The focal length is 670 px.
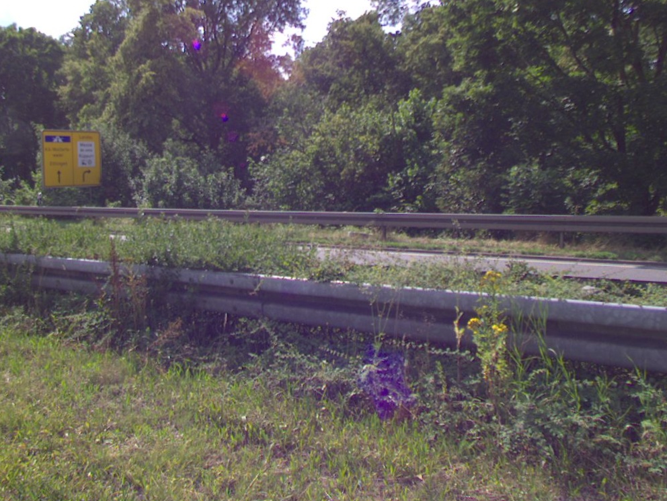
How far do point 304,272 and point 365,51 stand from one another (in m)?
41.3

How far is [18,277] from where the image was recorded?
616 centimetres

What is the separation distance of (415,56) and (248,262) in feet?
126

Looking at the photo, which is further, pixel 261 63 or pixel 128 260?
pixel 261 63

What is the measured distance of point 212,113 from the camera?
1486 inches

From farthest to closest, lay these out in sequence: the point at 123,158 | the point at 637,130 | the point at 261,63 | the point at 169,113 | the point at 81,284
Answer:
the point at 261,63 → the point at 169,113 → the point at 123,158 → the point at 637,130 → the point at 81,284

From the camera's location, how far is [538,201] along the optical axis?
1562 cm

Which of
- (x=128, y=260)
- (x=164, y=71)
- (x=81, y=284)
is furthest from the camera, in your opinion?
(x=164, y=71)

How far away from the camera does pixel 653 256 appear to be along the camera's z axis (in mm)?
13074

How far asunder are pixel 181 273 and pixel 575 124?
13.7 metres

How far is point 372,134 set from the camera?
22777 millimetres

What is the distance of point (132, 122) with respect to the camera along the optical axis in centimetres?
3157

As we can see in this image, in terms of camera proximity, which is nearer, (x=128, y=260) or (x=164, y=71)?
(x=128, y=260)

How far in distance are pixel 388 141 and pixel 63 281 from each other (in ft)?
53.7

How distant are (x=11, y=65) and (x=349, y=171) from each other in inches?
2055

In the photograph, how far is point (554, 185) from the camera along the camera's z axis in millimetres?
15686

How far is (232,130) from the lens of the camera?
129ft

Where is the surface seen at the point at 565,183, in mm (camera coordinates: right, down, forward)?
(5214, -1521, 15995)

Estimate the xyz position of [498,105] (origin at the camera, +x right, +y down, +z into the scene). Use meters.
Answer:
(4.03, -3.48, 16.93)

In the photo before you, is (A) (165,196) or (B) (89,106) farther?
(B) (89,106)

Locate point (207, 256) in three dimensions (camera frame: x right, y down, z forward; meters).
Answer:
(-0.93, 0.05, 4.88)

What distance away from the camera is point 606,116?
15.8 metres

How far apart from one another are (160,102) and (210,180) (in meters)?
9.02
